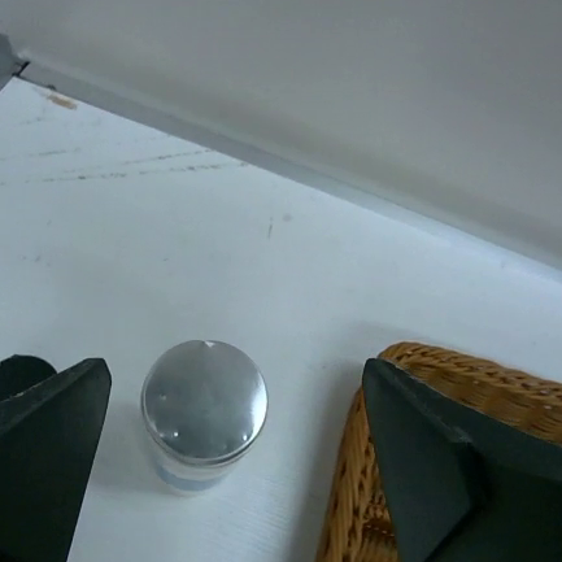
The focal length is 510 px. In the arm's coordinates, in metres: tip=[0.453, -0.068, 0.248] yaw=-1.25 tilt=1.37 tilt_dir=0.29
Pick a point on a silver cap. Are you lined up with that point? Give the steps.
Silver cap: at (203, 392)
Where the gripper would land if lowered vertically: (203, 442)
Error right in the image ≈ -0.001 m
Error up in the image ≈ 0.022 m
Image right, in the arm's axes = (cos(yaw), sin(yaw)) = (cos(-1.25), sin(-1.25)) = (0.315, -0.949)
Image up, in the arm's axes = (-sin(yaw), cos(yaw)) = (0.949, 0.315)
Move = error right × image right + error up × image up = -0.001 × (0.315, -0.949) + 0.022 × (0.949, 0.315) = (0.021, 0.008) m
Goal = tip + move = (0.453, -0.068) + (0.021, 0.008) = (0.474, -0.060) m
Length of the move = √(0.021² + 0.008²) = 0.022 m
Lined up (within 0.02 m)? 0.022 ≥ 0.02, so no
